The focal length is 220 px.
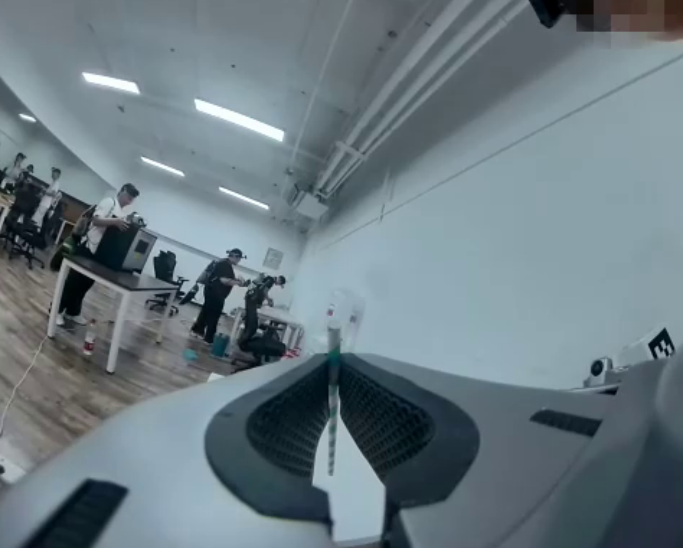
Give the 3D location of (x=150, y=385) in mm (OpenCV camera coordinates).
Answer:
(-1523, 958, 1327)

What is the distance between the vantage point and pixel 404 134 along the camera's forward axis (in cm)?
219.6

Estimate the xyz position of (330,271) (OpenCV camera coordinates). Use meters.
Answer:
(-0.149, -0.028, 3.002)

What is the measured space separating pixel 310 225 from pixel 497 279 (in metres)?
5.136

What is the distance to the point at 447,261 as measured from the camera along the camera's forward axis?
1.174 m

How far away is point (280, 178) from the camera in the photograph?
4.177 meters

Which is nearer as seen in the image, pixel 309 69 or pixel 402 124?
pixel 309 69

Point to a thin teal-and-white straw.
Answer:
(332, 385)

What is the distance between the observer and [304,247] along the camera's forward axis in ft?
18.585

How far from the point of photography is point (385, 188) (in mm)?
2220

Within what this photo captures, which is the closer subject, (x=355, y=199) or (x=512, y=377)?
(x=512, y=377)

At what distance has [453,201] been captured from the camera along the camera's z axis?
1.252 meters

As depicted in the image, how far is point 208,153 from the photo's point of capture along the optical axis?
144.84 inches

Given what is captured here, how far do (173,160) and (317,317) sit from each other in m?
4.665

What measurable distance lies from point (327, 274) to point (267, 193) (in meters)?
2.877

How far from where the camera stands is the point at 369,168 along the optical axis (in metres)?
2.957

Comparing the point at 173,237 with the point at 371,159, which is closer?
the point at 371,159

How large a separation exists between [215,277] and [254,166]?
2479mm
